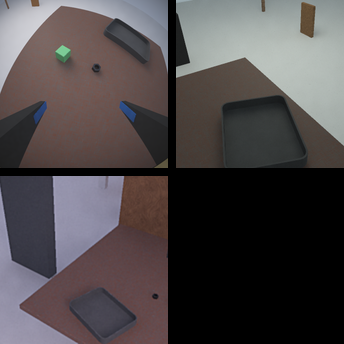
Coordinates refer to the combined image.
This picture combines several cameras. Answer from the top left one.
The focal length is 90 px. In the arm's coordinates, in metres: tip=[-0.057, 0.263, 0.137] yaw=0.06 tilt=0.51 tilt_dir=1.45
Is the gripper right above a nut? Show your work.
Nut: pixel (96, 66)
Where the gripper would land: (75, 109)
Gap right in the picture: about 0.071 m
Gap up in the picture: about 0.139 m
Picture right, in the arm's axes = (cos(yaw), sin(yaw)) = (cos(0.06), sin(0.06)) = (0.998, 0.060)
Picture up, in the arm's axes = (-sin(yaw), cos(yaw)) = (-0.060, 0.998)
Move = gap right * picture right + gap up * picture up = 0.071 * (0.998, 0.060) + 0.139 * (-0.060, 0.998) = (0.063, 0.143) m
Target = tip + move = (-0.057, 0.263) + (0.063, 0.143) = (0.006, 0.406) m
Distance to move = sqrt(0.063^2 + 0.143^2) = 0.156 m
Lined up (within 0.02 m)? 0.156 >= 0.02, so no
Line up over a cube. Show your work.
Cube: pixel (63, 53)
Where the gripper would land: (75, 109)
Gap right in the picture: about -0.042 m
Gap up in the picture: about 0.159 m
Picture right, in the arm's axes = (cos(yaw), sin(yaw)) = (cos(0.06), sin(0.06)) = (0.998, 0.060)
Picture up, in the arm's axes = (-sin(yaw), cos(yaw)) = (-0.060, 0.998)
Move = gap right * picture right + gap up * picture up = -0.042 * (0.998, 0.060) + 0.159 * (-0.060, 0.998) = (-0.051, 0.156) m
Target = tip + move = (-0.057, 0.263) + (-0.051, 0.156) = (-0.108, 0.419) m
Distance to move = sqrt((-0.051)^2 + 0.156^2) = 0.164 m
Lined up before the move (within 0.02 m)? 0.164 >= 0.02, so no
